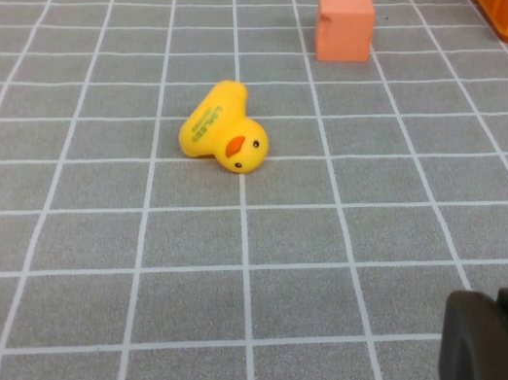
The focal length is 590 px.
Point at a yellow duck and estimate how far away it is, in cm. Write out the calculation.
Location: (219, 130)
Edge pixels: (198, 106), (263, 160)
Size in the image = √((263 - 198)² + (160 - 106)²) = 85 px
True size ≈ 4.5 cm
Depth = focal length · true size / size in the image = 590 · 4.5 / 85 = 31.2 cm
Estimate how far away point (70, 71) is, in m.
0.397
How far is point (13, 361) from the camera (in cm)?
23.5
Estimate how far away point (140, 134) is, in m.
0.347
